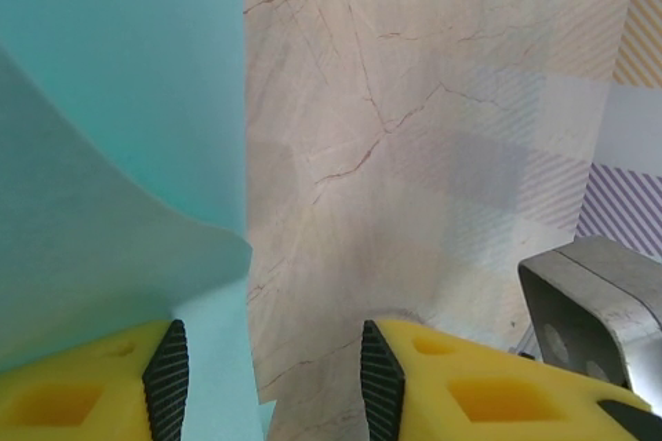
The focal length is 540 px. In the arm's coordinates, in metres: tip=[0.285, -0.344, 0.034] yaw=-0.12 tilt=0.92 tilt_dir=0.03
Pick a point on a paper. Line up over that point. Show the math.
Paper: pixel (42, 126)
Going straight down, the gripper lands at: (203, 311)
Gap right in the picture ~ -0.025 m
Gap up in the picture ~ 0.043 m
Picture right, in the arm's axes = (cos(yaw), sin(yaw)) = (cos(-0.12), sin(-0.12)) = (0.993, -0.120)
Picture up, in the arm's axes = (-sin(yaw), cos(yaw)) = (0.120, 0.993)
Move = gap right * picture right + gap up * picture up = -0.025 * (0.993, -0.120) + 0.043 * (0.120, 0.993) = (-0.020, 0.046) m
Goal = tip + move = (0.285, -0.344) + (-0.020, 0.046) = (0.265, -0.298) m
Length of the move = sqrt((-0.020)**2 + 0.046**2) = 0.050 m
Lined up before moving (within 0.02 m)? 0.050 >= 0.02, so no
